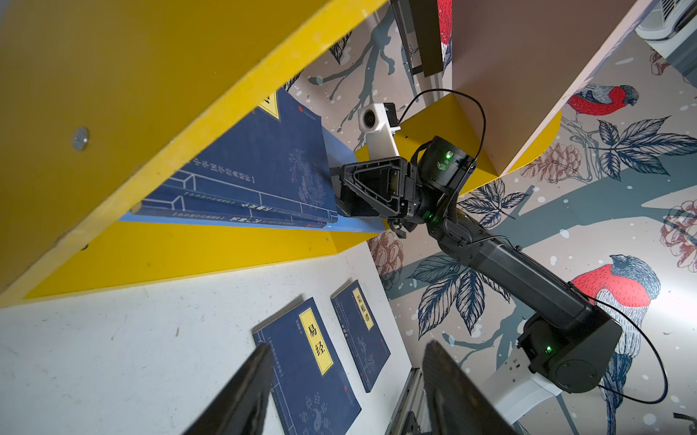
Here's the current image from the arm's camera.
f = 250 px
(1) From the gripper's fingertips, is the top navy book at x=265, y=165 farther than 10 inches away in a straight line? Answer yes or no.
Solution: no
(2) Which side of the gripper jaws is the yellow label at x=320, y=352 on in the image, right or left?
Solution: left
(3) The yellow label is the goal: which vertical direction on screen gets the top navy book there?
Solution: down
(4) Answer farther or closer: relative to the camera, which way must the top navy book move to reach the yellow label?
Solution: farther
